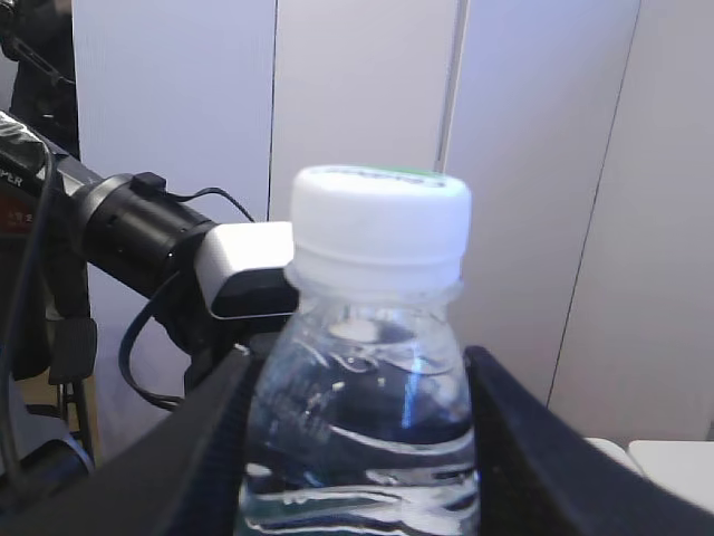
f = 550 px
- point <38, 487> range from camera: 0.43 m
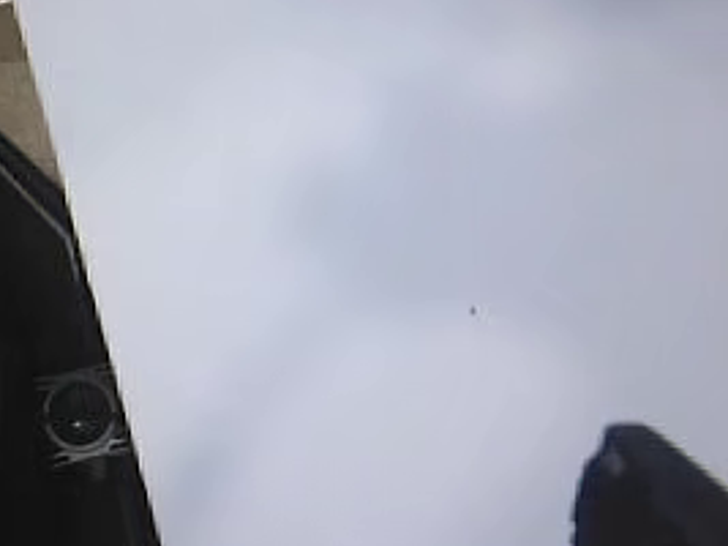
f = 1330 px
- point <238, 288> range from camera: 0.39 m
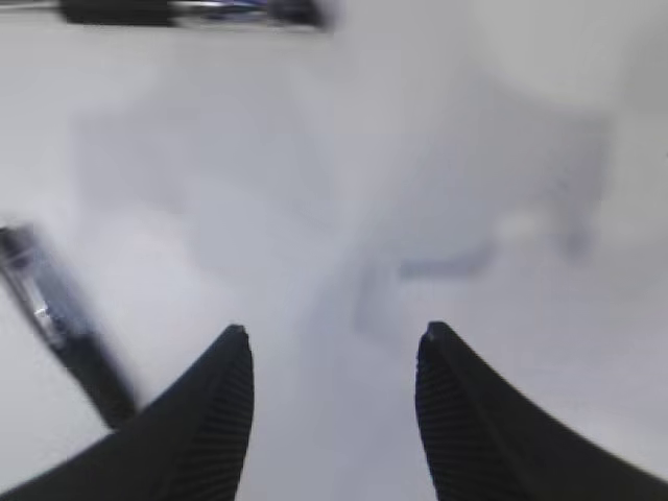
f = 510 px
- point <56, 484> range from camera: 0.06 m
